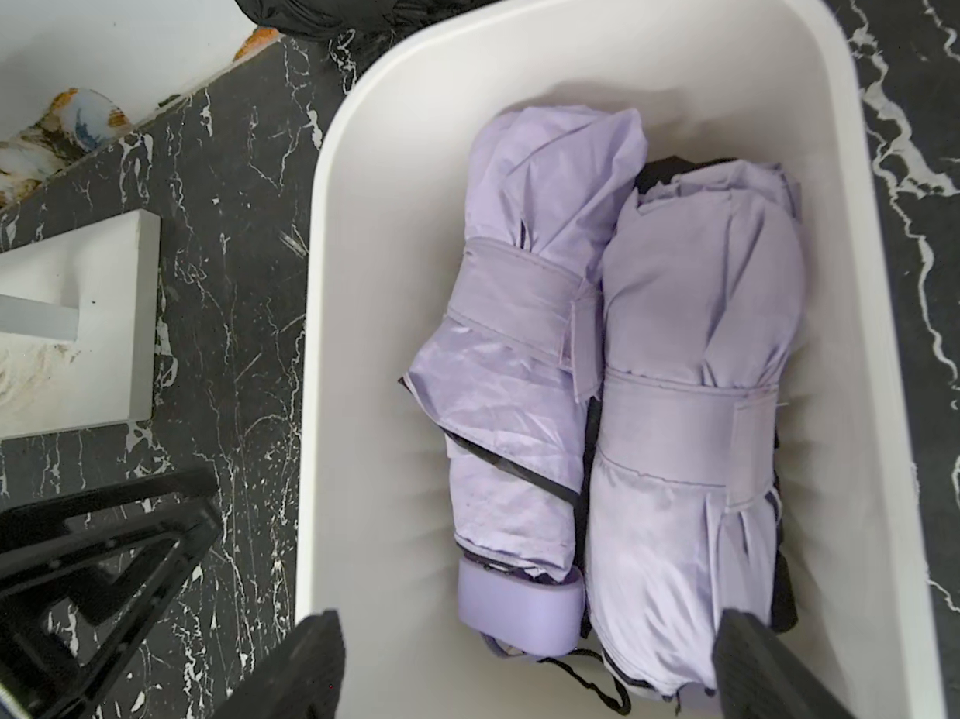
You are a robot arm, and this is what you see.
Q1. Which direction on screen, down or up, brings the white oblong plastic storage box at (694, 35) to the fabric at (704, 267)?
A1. down

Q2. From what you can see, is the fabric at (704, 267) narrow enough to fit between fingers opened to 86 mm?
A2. yes

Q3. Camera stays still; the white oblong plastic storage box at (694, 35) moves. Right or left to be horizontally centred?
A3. left

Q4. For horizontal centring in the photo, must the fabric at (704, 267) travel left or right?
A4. left

